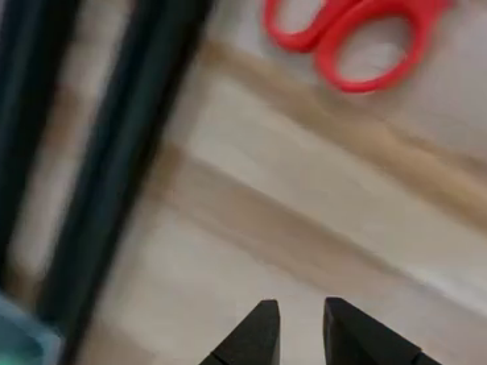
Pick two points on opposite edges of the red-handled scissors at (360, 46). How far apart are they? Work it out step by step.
Real size ≈ 5.0 cm
Edge pixels: (279, 46), (426, 46)
Size in pixels = 426 − 279 = 147 px
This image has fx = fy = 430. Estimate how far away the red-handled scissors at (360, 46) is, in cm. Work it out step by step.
Distance = focal length × real size ÷ size in pixels = 430 × 5.0 ÷ 147 = 14.6 cm
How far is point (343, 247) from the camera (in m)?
0.163
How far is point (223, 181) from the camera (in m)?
0.172
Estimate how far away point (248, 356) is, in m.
0.073
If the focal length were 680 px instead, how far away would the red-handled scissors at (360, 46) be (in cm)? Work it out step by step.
Distance = focal length × real size ÷ size in pixels = 680 × 5.0 ÷ 147 = 23.1 cm
